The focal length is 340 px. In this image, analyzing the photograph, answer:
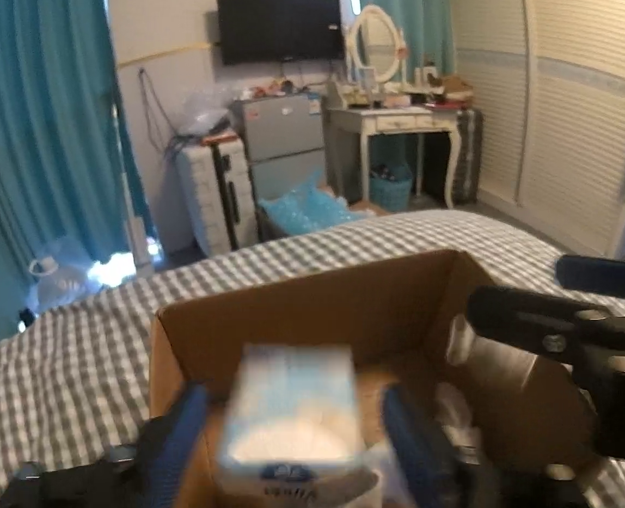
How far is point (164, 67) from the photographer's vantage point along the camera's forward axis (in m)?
1.459

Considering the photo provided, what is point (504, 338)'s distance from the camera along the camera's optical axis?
0.313ft

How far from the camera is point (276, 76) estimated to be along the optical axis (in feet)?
5.653

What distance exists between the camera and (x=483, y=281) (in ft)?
0.712

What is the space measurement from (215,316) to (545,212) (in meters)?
2.360

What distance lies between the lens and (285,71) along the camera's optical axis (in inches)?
68.11

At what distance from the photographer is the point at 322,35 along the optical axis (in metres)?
1.677

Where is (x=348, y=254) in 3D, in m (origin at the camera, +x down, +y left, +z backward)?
(0.000, -0.045, -0.427)

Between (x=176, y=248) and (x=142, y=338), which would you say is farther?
(x=176, y=248)

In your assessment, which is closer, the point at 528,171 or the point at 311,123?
the point at 311,123

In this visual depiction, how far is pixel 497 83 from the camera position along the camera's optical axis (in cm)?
187.6

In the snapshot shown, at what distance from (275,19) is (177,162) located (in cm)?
96.3

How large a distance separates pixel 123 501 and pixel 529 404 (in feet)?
0.728

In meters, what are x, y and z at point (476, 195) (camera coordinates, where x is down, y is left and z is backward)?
(-0.463, -1.199, -2.243)

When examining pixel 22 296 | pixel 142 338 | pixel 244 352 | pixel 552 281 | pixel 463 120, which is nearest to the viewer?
pixel 244 352

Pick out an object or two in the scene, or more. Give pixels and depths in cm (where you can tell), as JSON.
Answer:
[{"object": "cardboard box", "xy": [293, 312], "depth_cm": 21.4}, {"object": "tissue pack", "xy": [293, 416]}]

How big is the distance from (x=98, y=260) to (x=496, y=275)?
200.2 centimetres

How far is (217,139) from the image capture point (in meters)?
1.404
